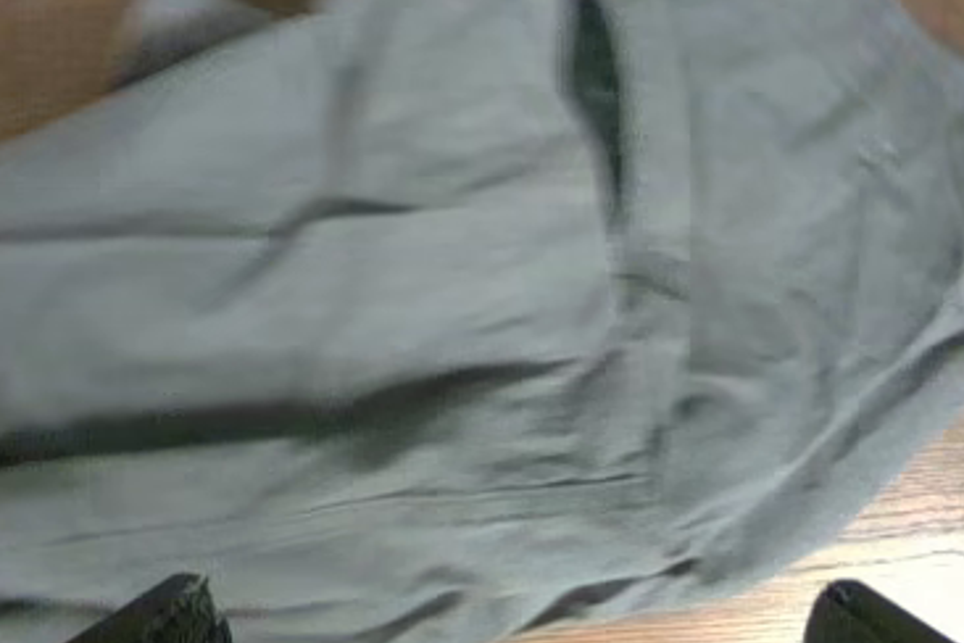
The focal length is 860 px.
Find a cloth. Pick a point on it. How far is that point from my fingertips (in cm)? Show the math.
Where the fingertips would meet: at (512, 625), depth ≈ 9.5 cm
Cloth: at (330, 341), depth ≈ 30.7 cm
Ahead = object depth - fingertip depth = 30.7 - 9.5 = 21.2 cm
Right of the fingertips ≈ -6.6 cm
Down from the fingertips ≈ -2.4 cm
Total distance = sqrt(ahead^2 + right^2 + down^2) = sqrt(21.2^2 + (-6.6)^2 + (-2.4)^2) = 22.3 cm
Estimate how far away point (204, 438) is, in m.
0.304
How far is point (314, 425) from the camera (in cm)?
30.2
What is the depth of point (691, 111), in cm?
34.5
